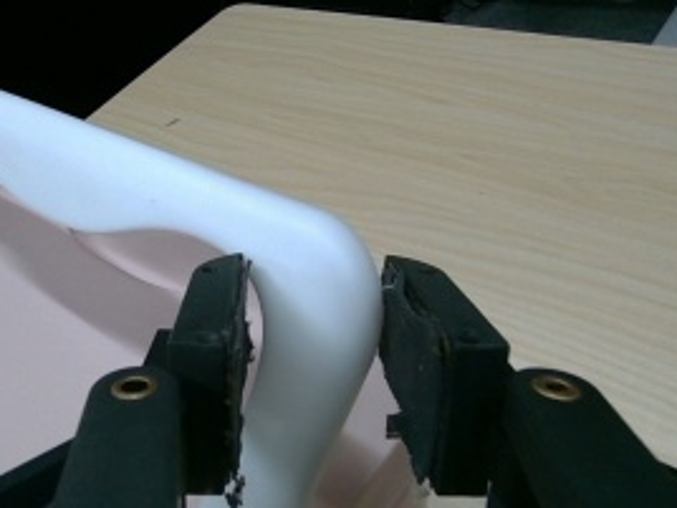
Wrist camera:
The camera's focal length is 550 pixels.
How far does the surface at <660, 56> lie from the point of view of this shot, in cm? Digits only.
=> 45.9
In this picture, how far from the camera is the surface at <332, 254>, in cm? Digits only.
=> 10.0
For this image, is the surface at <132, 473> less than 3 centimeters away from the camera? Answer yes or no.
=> no
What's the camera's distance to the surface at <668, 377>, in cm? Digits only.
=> 29.0
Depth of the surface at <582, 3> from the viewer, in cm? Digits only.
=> 170.3
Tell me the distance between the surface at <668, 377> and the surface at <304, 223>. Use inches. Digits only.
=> 10.2
